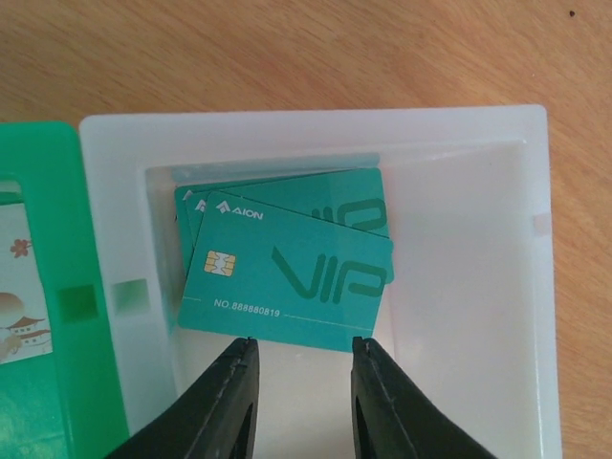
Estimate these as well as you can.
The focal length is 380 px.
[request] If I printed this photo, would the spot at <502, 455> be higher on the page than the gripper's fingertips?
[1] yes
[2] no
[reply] 2
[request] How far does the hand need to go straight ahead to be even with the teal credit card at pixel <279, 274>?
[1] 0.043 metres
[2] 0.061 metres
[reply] 2
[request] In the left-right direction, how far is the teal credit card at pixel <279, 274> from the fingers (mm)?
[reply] left by 11 millimetres
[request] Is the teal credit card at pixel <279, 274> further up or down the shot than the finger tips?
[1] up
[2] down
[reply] 1
